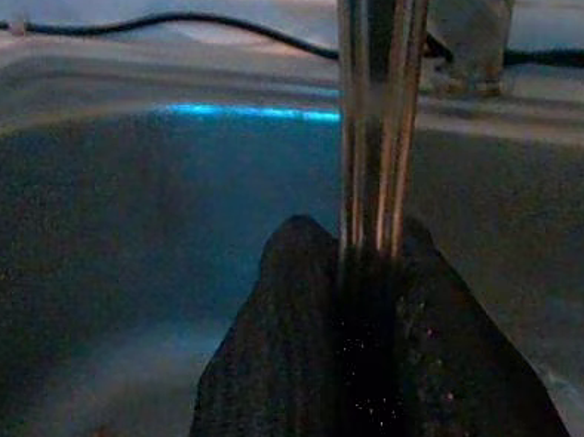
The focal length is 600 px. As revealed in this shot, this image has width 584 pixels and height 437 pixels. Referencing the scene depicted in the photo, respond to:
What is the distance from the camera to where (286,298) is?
71 mm

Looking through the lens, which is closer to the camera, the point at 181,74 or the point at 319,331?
the point at 319,331

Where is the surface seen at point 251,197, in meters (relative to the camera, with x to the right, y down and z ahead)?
(-0.022, -0.011, 0.322)

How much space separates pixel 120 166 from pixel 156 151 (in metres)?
0.020

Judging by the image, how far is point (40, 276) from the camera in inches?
11.73

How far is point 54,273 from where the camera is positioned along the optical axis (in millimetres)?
303

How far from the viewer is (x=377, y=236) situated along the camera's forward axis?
0.074 meters

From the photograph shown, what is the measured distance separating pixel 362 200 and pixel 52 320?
0.914 feet

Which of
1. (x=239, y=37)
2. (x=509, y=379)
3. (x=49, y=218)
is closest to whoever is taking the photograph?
(x=509, y=379)

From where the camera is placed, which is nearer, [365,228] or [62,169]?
[365,228]

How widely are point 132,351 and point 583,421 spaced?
0.849 ft

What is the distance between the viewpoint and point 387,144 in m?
0.069

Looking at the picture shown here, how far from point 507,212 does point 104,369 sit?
0.236 meters

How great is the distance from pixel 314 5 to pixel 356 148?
30.5 cm

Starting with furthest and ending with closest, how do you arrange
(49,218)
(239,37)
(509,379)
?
(239,37) > (49,218) > (509,379)

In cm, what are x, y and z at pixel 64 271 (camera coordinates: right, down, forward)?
(-11.7, 2.7, 30.7)

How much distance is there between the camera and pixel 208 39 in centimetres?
37.4

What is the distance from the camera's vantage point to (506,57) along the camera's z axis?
343 millimetres

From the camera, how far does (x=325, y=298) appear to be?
0.072 m

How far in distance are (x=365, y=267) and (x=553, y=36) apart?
324 millimetres

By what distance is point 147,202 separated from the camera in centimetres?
31.8

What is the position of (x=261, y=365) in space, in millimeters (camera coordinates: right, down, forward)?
(-3, 15, 62)

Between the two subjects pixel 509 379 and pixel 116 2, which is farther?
pixel 116 2
